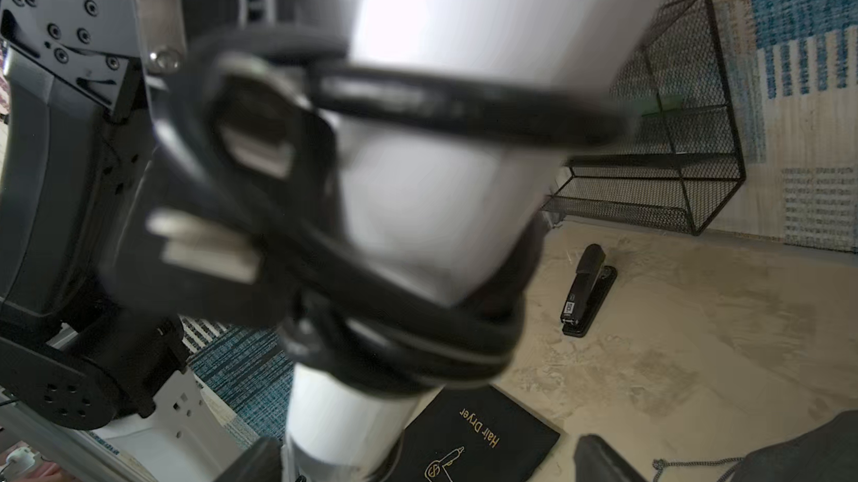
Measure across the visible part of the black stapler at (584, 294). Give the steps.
True span: about 15.0 cm
Edge pixels: (565, 333), (605, 253)
Span in pixels = sqrt((605 - 565)^2 + (333 - 253)^2) = 89 px
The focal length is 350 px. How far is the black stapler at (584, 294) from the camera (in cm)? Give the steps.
Depth = focal length * true span / span in pixels = 350 * 15.0 / 89 = 59.0 cm
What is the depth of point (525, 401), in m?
0.520
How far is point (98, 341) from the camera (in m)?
0.270
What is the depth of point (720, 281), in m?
0.507
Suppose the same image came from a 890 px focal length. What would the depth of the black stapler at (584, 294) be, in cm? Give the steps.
Depth = focal length * true span / span in pixels = 890 * 15.0 / 89 = 150.0 cm
